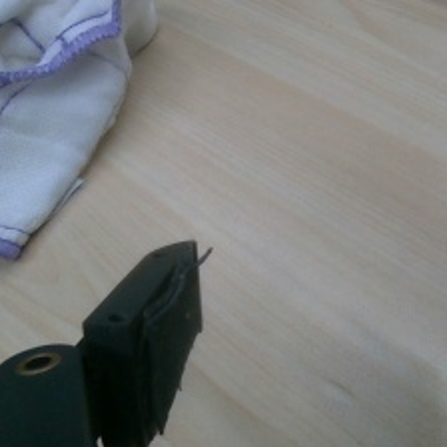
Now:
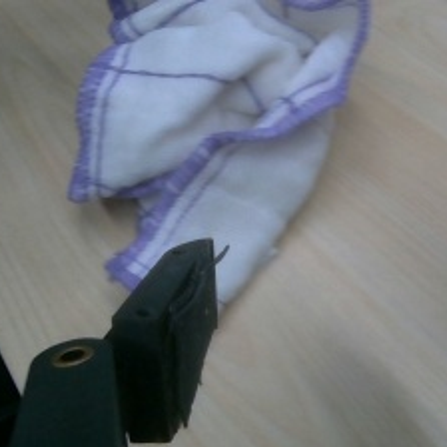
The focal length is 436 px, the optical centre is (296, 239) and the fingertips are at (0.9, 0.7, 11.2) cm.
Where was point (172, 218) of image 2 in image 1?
out of view
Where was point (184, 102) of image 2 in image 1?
out of view
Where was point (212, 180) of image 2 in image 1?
out of view
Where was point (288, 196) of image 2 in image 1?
[82, 129]
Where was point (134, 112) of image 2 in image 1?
out of view
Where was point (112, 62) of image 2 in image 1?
out of view
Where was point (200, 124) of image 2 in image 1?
out of view
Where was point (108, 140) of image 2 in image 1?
out of view
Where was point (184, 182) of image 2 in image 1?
out of view
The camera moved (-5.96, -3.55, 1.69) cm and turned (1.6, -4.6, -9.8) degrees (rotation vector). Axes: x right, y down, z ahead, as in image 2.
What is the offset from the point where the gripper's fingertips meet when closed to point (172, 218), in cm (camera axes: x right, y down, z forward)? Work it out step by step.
Same point in image 1: out of view, so can't triangulate
Depth by eye ~ 15.3 cm
Right of the camera = (x - centre x) * depth / focal length = (172 - 296) * 15.3 / 436 = -4.4 cm
Down from the camera = (y - centre y) * depth / focal length = (218 - 239) * 15.3 / 436 = -0.7 cm
Offset = (right, down, depth) - fingertips = (-4.4, -0.7, 15.3) - (0.9, 0.7, 11.2) = (-5.3, -1.4, 4.1) cm
Between the fingers? no
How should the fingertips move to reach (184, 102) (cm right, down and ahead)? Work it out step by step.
Same point in image 1: out of view, so can't triangulate
Depth by eye ~ 14.9 cm
Right of the camera = (x - centre x) * depth / focal length = (184 - 296) * 14.9 / 436 = -3.8 cm
Down from the camera = (y - centre y) * depth / focal length = (102 - 239) * 14.9 / 436 = -4.7 cm
Offset = (right, down, depth) - fingertips = (-3.8, -4.7, 14.9) - (0.9, 0.7, 11.2) = (-4.7, -5.4, 3.7) cm
Between the fingers? no
